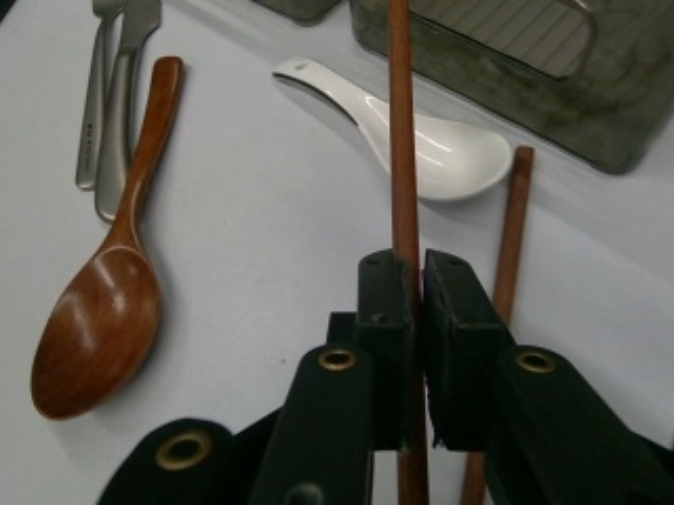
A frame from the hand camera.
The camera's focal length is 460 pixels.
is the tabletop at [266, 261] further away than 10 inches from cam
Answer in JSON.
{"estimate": false}
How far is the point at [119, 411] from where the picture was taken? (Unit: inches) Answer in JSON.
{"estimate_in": 6.5}
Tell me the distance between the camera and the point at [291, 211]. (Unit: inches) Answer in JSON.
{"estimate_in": 7.6}
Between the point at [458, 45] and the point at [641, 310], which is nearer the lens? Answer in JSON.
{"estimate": "point at [641, 310]"}
